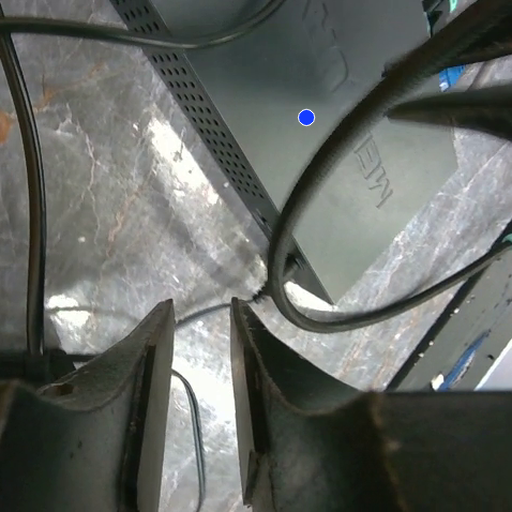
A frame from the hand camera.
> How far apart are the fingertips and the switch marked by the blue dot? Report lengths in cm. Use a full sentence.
The gap from the gripper tips to the switch marked by the blue dot is around 8.1 cm.
